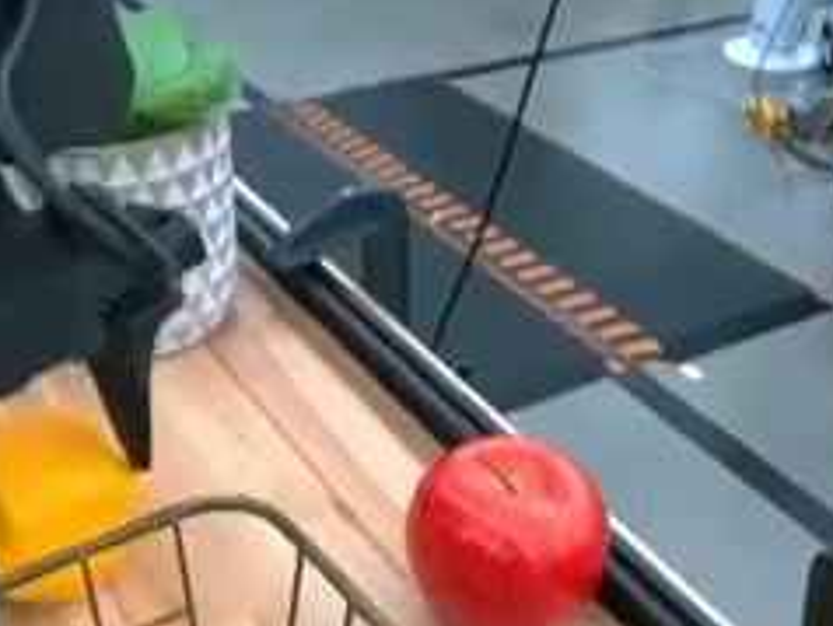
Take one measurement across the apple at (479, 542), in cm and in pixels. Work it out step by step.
True size ≈ 7.7 cm
Edges: (407, 542), (607, 542)
Size in the image = 607 - 407 = 200 px
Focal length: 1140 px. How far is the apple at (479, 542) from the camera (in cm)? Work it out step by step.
Depth = focal length · true size / size in the image = 1140 · 7.7 / 200 = 43.9 cm
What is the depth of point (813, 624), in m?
0.107
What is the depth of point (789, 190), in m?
2.686
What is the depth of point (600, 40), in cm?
356.6
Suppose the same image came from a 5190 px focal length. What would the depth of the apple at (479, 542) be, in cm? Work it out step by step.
Depth = focal length · true size / size in the image = 5190 · 7.7 / 200 = 199.8 cm
